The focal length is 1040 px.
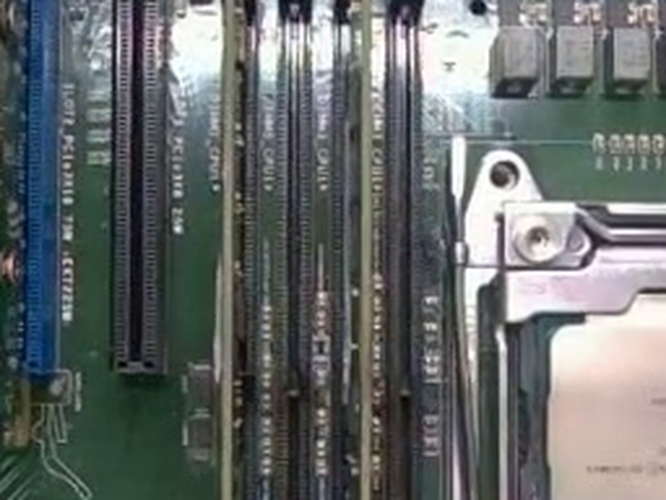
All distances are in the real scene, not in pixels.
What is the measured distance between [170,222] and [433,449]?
0.210 ft

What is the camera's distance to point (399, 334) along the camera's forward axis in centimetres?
19.1

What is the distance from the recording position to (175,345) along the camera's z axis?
19.1 cm

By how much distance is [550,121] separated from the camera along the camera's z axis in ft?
0.645

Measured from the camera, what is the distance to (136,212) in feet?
0.621

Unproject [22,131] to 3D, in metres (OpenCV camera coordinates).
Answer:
(-0.054, -0.020, 0.180)

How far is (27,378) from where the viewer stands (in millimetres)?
184

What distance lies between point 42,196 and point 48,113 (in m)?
0.016

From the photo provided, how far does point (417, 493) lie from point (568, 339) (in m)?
0.039

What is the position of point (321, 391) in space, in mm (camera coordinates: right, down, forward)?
(-2, 26, 189)

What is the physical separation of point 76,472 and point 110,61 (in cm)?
7.7

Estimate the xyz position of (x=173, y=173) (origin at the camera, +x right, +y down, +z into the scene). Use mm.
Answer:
(-30, -14, 193)

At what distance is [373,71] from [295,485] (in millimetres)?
78

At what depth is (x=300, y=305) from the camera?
0.191m

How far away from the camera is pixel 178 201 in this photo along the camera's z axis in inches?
7.59

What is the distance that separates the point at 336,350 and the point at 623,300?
5.3cm

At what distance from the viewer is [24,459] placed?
0.619ft

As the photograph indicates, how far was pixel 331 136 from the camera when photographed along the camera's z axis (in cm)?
19.3
